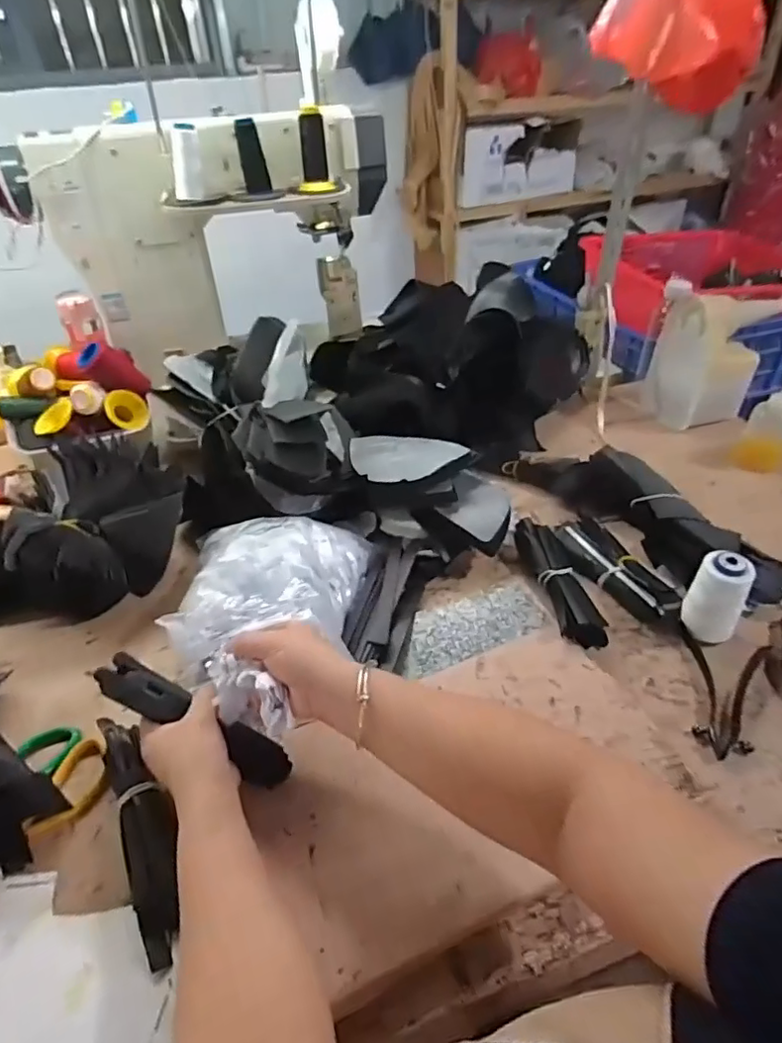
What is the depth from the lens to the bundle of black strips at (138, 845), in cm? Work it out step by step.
Edges: (114, 723), (165, 971)
Real size parallel to the image plane ~ 22.0 cm
Size in the image = sqrt((165 - 114)**2 + (971 - 723)**2) = 253 px
Focal length ~ 580 px
Depth = focal length * real size / size in the image = 580 * 22.0 / 253 = 50.4 cm
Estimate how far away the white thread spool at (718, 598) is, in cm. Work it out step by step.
Edges: (740, 554), (696, 641)
Real size parallel to the image plane ~ 10.4 cm
Size in the image = sqrt((740 - 696)**2 + (641 - 554)**2) = 97 px
Depth = focal length * real size / size in the image = 580 * 10.4 / 97 = 62.2 cm
